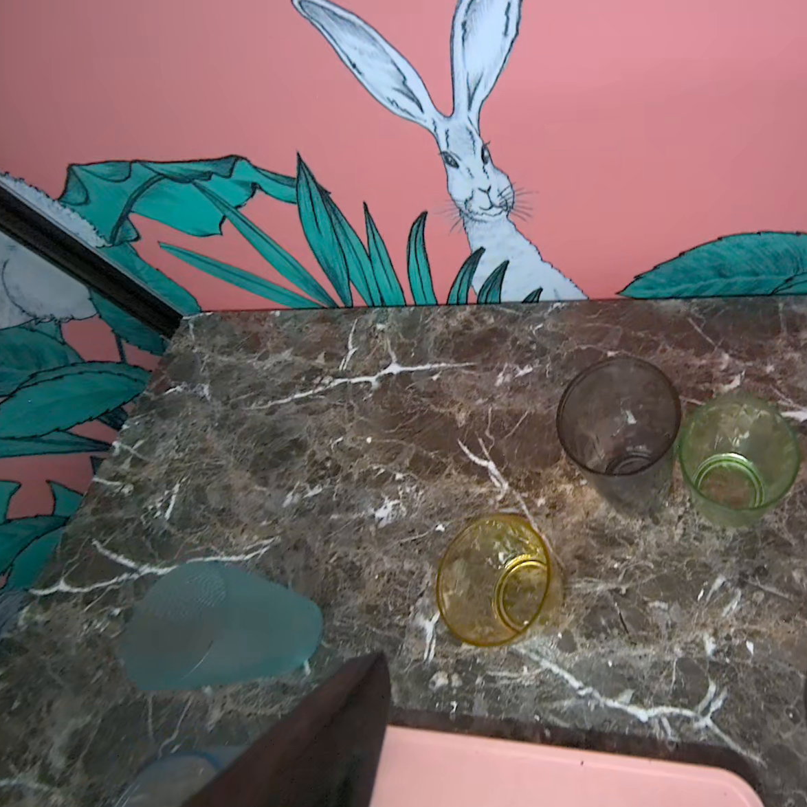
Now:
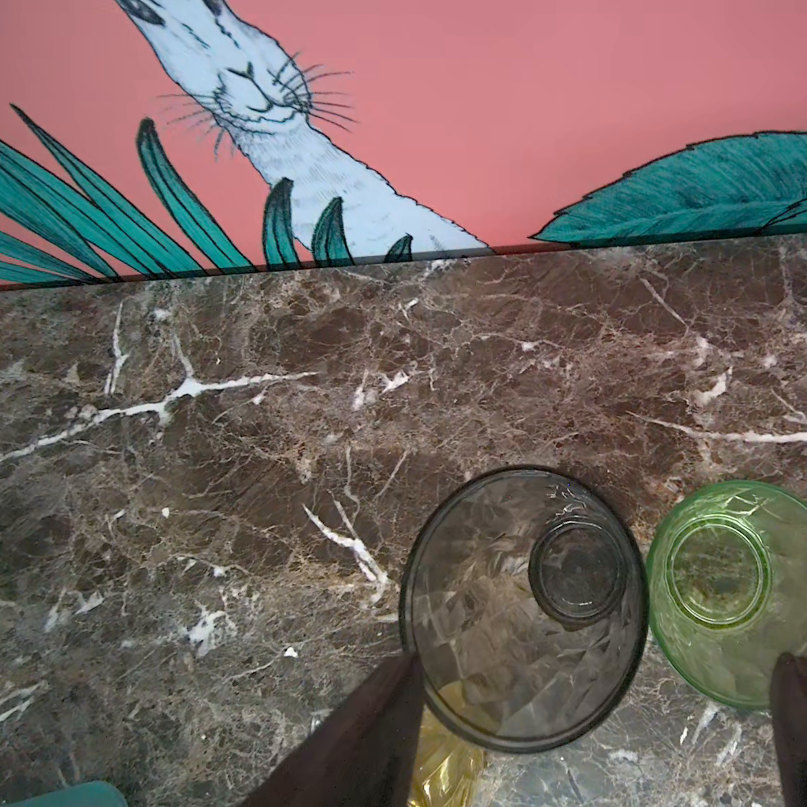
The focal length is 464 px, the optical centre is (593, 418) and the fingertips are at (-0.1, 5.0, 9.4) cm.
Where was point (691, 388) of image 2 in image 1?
[716, 382]
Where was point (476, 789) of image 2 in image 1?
[555, 618]
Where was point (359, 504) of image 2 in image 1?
[494, 441]
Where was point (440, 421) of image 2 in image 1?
[550, 395]
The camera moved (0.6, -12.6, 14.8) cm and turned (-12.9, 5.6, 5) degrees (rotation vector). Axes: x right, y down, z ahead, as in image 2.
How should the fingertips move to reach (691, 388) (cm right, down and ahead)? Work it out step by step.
Match in image 1: (716, 382)
Lens distortion: small
Corrected for the turn = (716, 382) rotated by (12.9, -5.6, -5) degrees = (665, 266)
Parallax in y = 266 − 388 = -122 px
Pixels from centre = 266 − 418 = -152 px
Depth = (focal length × move down − pixels from centre × move ahead) ÷ parallax = (464 × (-12.6) − (-152) × 14.8) ÷ (-122) = (-5846.4 − (-2249.6)) ÷ (-122) = -3596.8 ÷ (-122) = 29.5 cm
Right of the camera = (x − centre x) × depth ÷ focal length = (691 − 593) × 29.5 ÷ 464 = 6.2 cm
Down from the camera = (y − centre y) × depth ÷ focal length = (388 − 418) × 29.5 ÷ 464 = -1.9 cm
Offset = (right, down, depth) − fingertips = (6.2, -1.9, 29.5) − (-0.1, 5.0, 9.4) = (6.3, -6.9, 20.1) cm
Between the fingers? no
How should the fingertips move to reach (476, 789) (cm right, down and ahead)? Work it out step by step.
Match in image 1: (555, 618)
Lens distortion: small
Corrected for the turn = (555, 618) rotated by (12.9, -5.6, -5) degrees = (525, 509)
Parallax in y = 509 − 789 = -280 px
Pixels from centre = 509 − 418 = 91 px
Depth = (focal length × move down − pixels from centre × move ahead) ÷ parallax = (464 × (-12.6) − 91 × 14.8) ÷ (-280) = (-5846.4 − 1346.8) ÷ (-280) = -7193.2 ÷ (-280) = 25.7 cm
Right of the camera ≈ -6.5 cm
Down from the camera ≈ 19.2 cm
Offset = (right, down, depth) − fingertips = (-6.5, 19.2, 25.7) − (-0.1, 5.0, 9.4) = (-6.4, 14.2, 16.3) cm
Between the fingers? no
